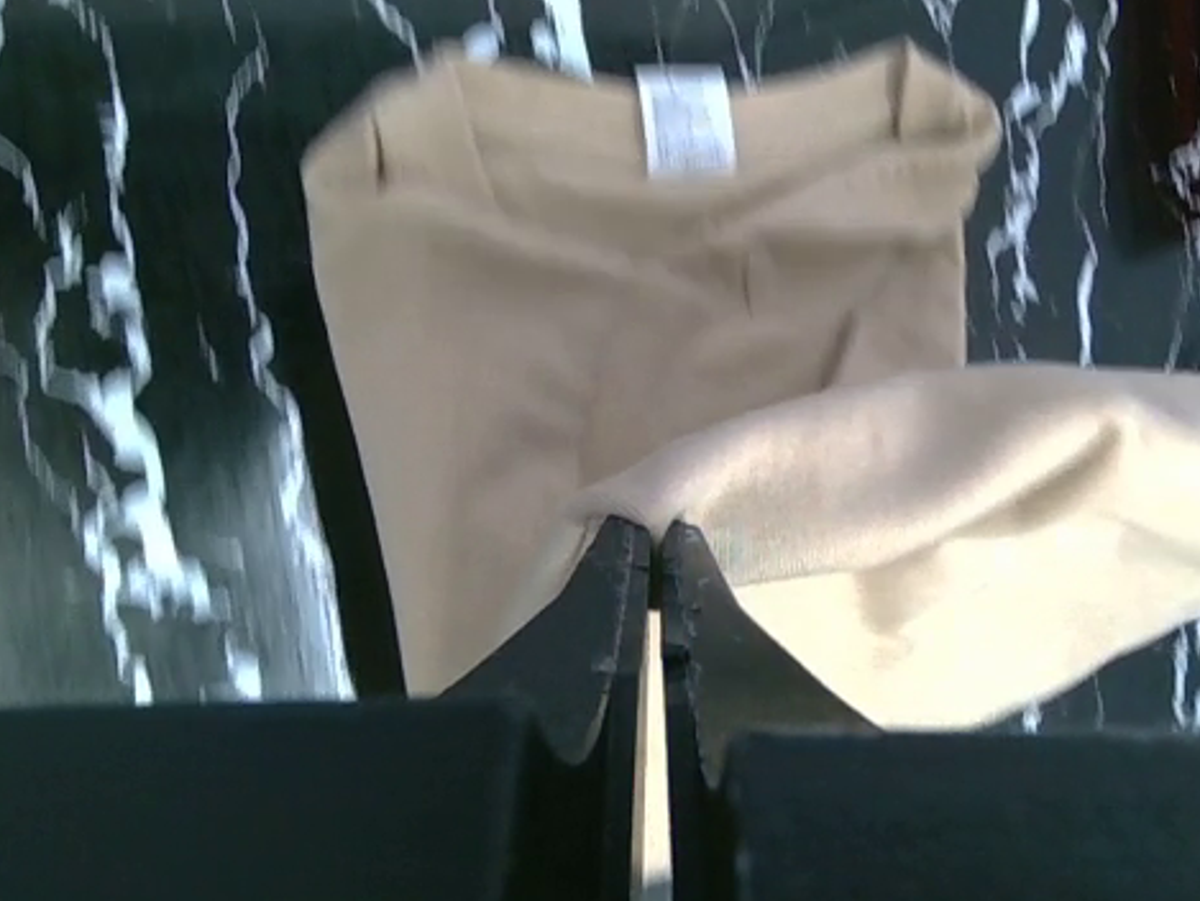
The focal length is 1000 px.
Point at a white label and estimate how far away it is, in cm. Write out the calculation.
Location: (681, 98)
Edge pixels: (681, 68), (693, 172)
Span in the image = sqrt((693 - 681)^2 + (172 - 68)^2) = 105 px
True span ≈ 3.2 cm
Distance from the camera = focal length * true span / span in the image = 1000 * 3.2 / 105 = 30.5 cm
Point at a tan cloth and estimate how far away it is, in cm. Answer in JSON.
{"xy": [546, 313], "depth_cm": 28.5}
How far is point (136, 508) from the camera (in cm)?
25.0
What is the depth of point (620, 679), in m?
0.085
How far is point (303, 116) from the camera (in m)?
0.257
